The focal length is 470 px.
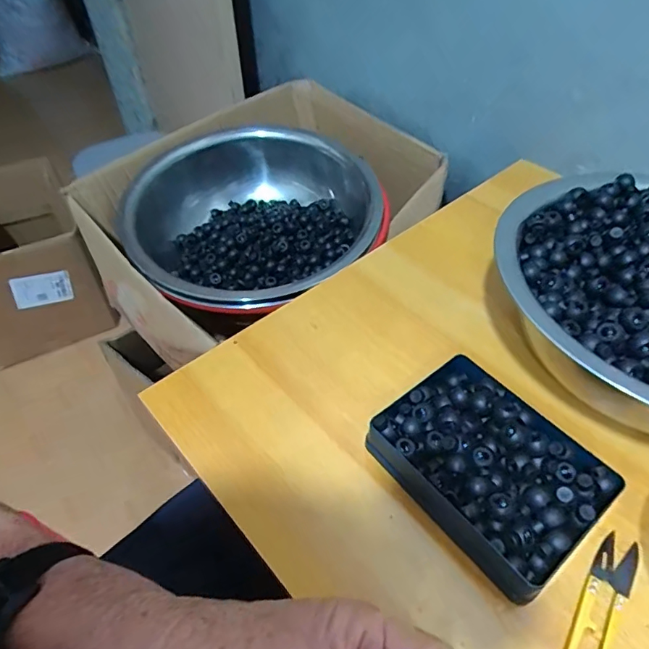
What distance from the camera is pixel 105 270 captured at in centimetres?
58.9

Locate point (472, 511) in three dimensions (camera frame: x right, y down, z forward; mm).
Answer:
(96, 121, 308)

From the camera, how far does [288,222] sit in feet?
2.073

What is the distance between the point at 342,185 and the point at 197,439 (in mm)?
451

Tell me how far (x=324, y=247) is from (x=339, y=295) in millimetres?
168

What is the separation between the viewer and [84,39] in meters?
1.934

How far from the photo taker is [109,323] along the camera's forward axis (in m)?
1.055

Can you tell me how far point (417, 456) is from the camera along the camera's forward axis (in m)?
0.340

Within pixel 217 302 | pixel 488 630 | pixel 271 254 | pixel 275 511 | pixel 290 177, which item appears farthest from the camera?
pixel 290 177

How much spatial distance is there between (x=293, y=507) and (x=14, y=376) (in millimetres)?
928

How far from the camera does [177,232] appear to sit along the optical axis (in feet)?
2.289

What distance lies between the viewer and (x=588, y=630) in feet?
0.928

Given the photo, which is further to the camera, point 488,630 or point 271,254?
point 271,254

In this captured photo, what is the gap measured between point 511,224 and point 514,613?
0.957 ft

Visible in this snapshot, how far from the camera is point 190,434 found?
374mm

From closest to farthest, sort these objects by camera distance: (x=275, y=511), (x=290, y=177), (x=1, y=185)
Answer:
(x=275, y=511) → (x=290, y=177) → (x=1, y=185)

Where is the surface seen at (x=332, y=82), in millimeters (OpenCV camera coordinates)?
(17, -555, 1089)

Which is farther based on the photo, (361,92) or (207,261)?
(361,92)

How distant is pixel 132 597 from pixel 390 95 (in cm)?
117.0

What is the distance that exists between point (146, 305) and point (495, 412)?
0.399 metres

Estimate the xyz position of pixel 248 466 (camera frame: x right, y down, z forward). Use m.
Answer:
(-0.057, 0.106, 0.354)

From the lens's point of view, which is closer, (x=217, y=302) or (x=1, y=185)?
(x=217, y=302)

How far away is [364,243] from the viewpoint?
0.574 meters
